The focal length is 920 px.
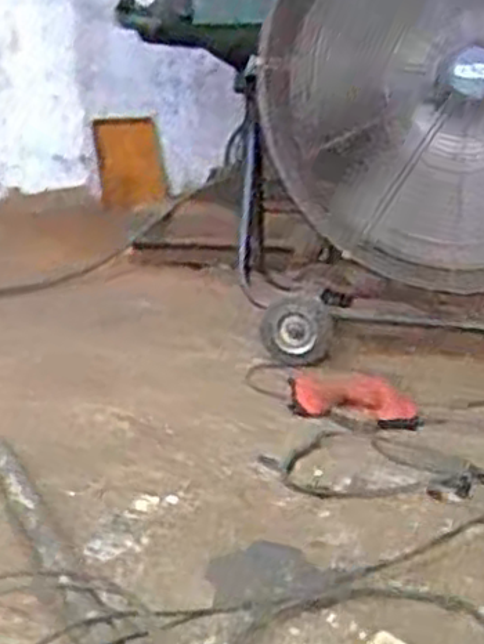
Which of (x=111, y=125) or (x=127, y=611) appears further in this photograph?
(x=111, y=125)

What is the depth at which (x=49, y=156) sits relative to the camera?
269.8cm

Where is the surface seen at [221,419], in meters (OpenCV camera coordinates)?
(-0.029, 0.142, 1.328)

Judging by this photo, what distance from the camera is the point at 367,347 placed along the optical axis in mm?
1591

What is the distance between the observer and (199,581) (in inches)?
33.54

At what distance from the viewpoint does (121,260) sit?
225.8 cm

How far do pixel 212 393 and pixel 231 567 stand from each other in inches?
22.64

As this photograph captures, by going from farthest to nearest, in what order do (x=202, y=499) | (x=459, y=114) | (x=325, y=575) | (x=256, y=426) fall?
1. (x=459, y=114)
2. (x=256, y=426)
3. (x=202, y=499)
4. (x=325, y=575)

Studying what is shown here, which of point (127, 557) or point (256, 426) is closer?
point (127, 557)

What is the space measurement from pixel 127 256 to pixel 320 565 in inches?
58.00

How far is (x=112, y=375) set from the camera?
5.032 ft

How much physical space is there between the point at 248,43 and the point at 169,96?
3.122 feet

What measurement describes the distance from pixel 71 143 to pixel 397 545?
6.982 ft

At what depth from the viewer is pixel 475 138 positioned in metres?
1.465

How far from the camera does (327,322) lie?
1.585m

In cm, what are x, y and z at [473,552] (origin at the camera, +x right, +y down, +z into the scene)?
(23.2, 23.1, 90.4)

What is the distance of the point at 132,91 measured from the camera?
286.8 centimetres

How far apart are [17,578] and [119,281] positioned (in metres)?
1.433

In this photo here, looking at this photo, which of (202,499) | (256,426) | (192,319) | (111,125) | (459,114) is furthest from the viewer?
(111,125)

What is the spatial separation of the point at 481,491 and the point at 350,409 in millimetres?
267

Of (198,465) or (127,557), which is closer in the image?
(127,557)

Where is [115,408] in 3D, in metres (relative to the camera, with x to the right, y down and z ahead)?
(-0.178, 0.123, 1.301)

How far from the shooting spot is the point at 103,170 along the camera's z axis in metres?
2.846
